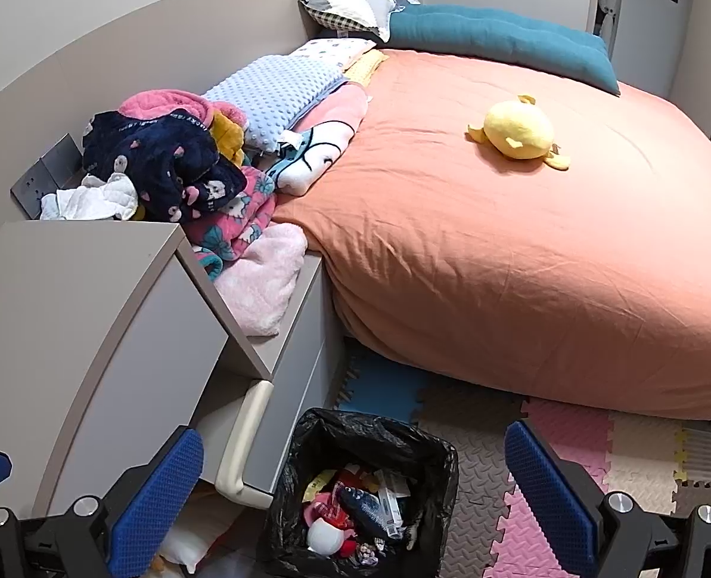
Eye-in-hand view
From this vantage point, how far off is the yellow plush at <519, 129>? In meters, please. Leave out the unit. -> 0.742
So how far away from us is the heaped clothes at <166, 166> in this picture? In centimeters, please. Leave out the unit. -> 47.7
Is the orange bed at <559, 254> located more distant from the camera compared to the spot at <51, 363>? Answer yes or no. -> Yes
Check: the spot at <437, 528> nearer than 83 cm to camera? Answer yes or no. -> Yes
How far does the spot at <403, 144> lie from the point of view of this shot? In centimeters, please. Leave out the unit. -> 85.1
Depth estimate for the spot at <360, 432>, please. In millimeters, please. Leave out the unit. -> 676
